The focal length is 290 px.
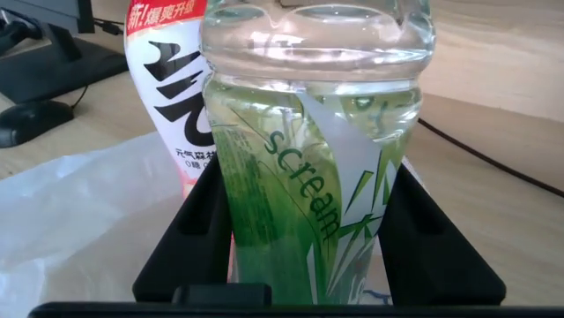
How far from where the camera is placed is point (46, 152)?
1.069ft

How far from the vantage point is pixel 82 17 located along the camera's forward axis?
1.009 ft

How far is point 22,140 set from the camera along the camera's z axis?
1.107 ft

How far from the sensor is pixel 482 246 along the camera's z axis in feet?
0.76

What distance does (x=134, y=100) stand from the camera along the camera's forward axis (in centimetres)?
40.3

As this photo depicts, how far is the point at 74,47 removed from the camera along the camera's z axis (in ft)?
1.64

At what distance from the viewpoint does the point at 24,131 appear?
1.109ft

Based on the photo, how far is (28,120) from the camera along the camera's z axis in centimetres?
34.5

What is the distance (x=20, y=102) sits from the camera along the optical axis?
1.323 ft
